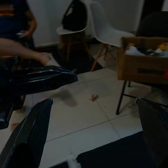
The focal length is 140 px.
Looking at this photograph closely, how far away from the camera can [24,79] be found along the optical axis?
0.523 feet

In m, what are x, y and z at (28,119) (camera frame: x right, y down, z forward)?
(-0.030, 0.019, 0.078)

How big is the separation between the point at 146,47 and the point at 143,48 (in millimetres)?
126

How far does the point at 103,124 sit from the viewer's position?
3.360ft

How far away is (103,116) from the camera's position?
1.085 m

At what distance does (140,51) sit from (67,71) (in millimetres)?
745

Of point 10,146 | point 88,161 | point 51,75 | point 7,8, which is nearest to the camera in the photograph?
point 10,146

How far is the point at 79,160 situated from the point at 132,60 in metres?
0.645

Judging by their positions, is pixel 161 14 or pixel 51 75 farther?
pixel 161 14

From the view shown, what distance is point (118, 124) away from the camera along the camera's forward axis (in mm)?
1018

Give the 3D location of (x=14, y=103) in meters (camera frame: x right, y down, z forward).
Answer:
(-0.084, 0.024, 0.172)

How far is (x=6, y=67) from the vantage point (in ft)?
0.492

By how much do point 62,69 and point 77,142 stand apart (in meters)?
0.851

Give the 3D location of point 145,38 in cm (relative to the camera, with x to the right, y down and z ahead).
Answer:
(40.3, -29.9, 92.8)

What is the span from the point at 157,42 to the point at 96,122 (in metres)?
0.679

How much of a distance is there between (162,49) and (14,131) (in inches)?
35.27

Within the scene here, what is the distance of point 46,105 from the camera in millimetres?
102

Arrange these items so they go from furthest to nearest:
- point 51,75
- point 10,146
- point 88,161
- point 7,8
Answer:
point 7,8 → point 88,161 → point 51,75 → point 10,146

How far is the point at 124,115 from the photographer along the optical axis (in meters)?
1.082

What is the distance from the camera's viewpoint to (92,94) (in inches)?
50.78

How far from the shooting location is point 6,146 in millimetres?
66

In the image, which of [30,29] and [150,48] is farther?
[30,29]
